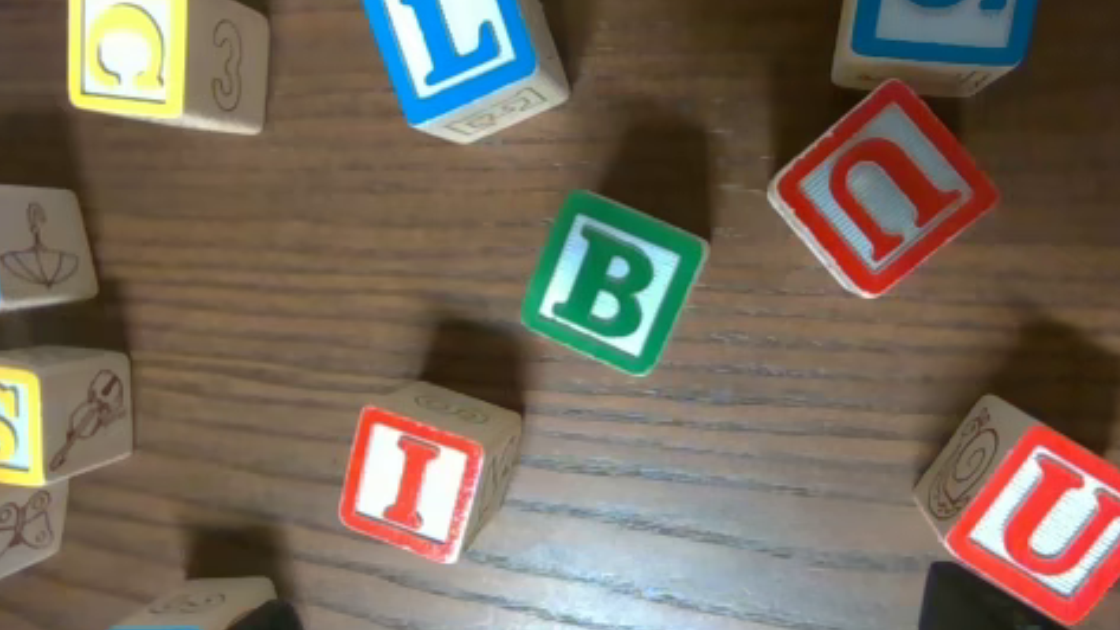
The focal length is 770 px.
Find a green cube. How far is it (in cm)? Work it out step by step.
Pixel: (621, 261)
Edges: (543, 254), (680, 312)
Span in pixels = sqrt((680 - 543)^2 + (312 - 254)^2) = 149 px
True span: about 3.0 cm
Depth = focal length * true span / span in pixels = 770 * 3.0 / 149 = 15.5 cm
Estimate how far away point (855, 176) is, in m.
0.142
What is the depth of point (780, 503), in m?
0.185
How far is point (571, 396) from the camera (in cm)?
19.1
